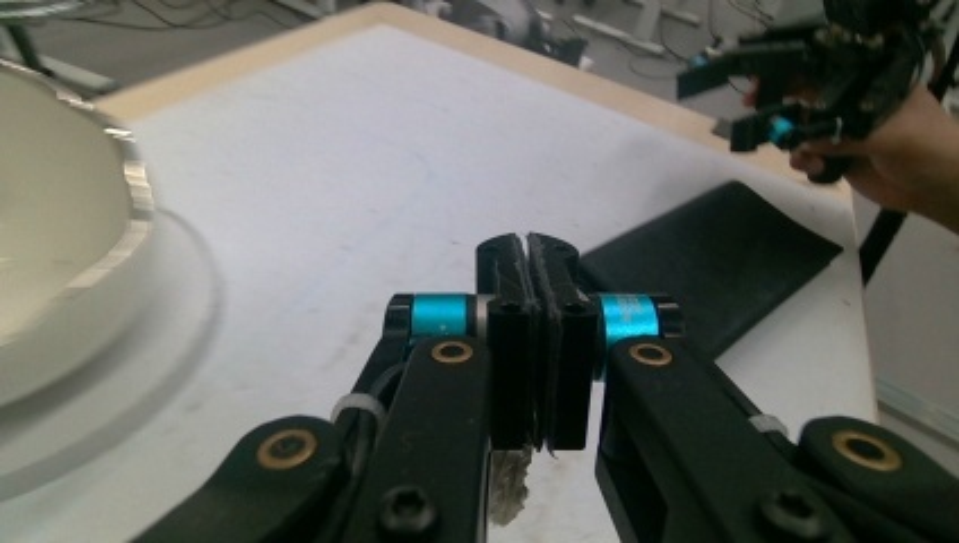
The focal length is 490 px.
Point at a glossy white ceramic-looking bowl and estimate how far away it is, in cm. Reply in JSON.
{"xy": [75, 186], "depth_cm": 20.8}
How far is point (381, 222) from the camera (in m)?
0.313
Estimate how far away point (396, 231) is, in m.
0.310
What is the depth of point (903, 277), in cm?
150.8
